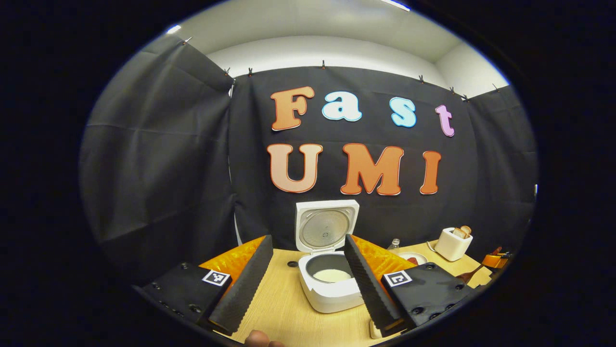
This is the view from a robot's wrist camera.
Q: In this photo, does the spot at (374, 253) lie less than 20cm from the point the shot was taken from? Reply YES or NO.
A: YES.
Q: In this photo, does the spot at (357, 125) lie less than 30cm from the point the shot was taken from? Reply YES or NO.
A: NO.
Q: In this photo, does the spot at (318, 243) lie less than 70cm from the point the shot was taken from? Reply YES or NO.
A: YES.
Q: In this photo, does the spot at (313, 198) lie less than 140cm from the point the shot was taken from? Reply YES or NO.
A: YES.
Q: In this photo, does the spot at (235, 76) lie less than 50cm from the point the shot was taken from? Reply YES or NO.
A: NO.
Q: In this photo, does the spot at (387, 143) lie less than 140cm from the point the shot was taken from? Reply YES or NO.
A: YES.
